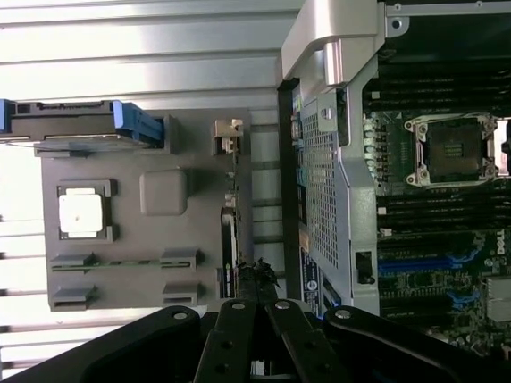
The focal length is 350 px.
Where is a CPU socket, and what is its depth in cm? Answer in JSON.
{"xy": [455, 153], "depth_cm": 36.0}
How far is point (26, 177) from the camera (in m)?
0.367
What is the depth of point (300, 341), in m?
0.086
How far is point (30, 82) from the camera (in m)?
0.367
